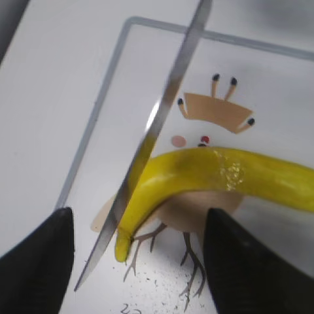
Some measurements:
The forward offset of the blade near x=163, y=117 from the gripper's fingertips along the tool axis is 7.1 inches.
